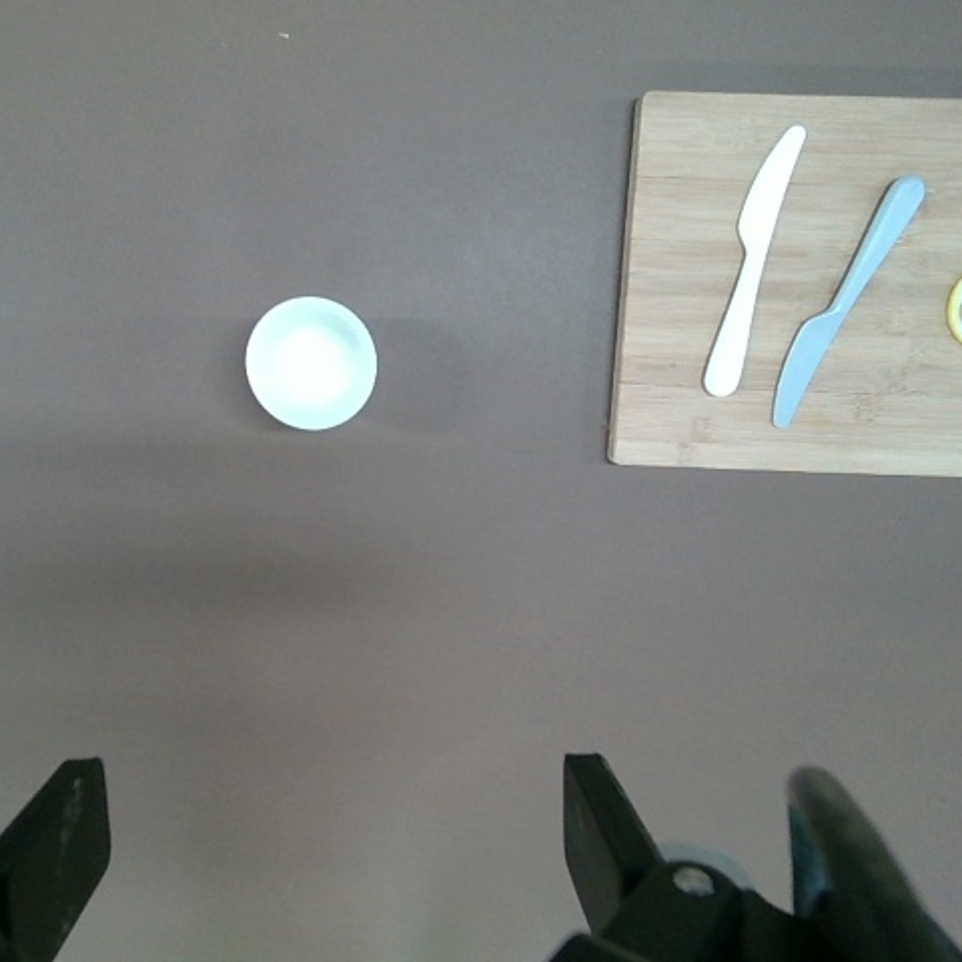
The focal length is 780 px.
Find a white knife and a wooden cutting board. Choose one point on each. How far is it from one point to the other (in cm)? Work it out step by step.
White knife: at (756, 221), depth ≈ 49.2 cm
Wooden cutting board: at (898, 401), depth ≈ 51.3 cm
Difference in the image plane ≈ 15.4 cm
Depth difference = 51.3 - 49.2 = 2.1 cm
Distance = √(difference in the image plane² + depth difference²) = √(15.4² + 2.1²) = 15.5 cm
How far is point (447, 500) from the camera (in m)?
0.546
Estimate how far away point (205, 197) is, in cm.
51.3
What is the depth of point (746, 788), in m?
0.582
